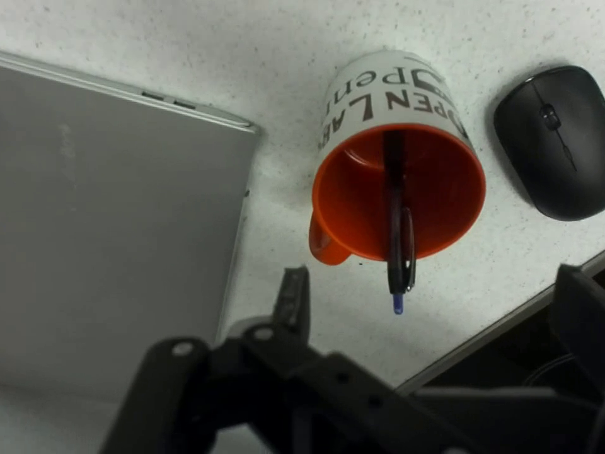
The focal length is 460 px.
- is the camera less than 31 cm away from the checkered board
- I don't see the checkered board anywhere in the frame.
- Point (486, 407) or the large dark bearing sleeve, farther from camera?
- I don't see a large dark bearing sleeve.
- How far into the scene is the pen, counting from the camera?
- 24 cm
